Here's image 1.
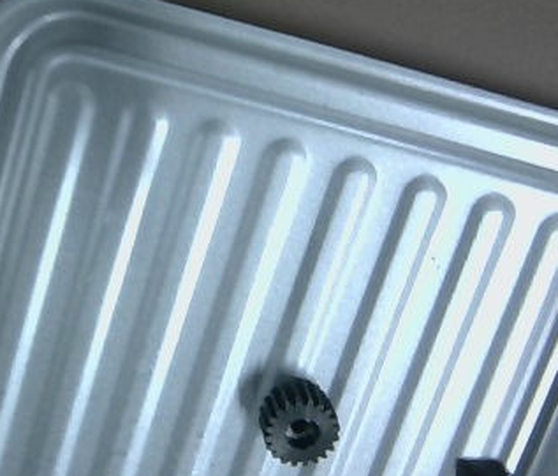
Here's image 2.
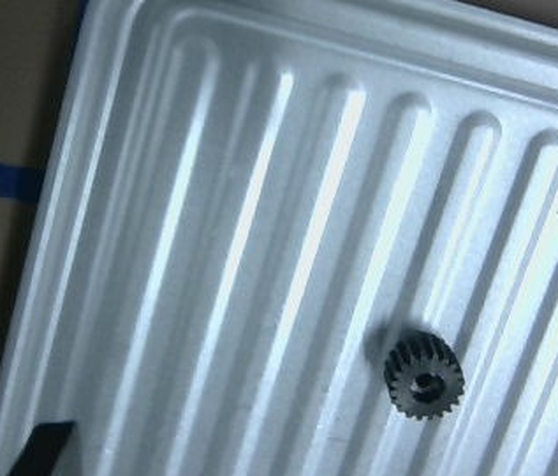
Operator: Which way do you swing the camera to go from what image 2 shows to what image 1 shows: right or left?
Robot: right
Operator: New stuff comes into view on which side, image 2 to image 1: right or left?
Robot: right
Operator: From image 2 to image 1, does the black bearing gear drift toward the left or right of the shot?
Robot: left
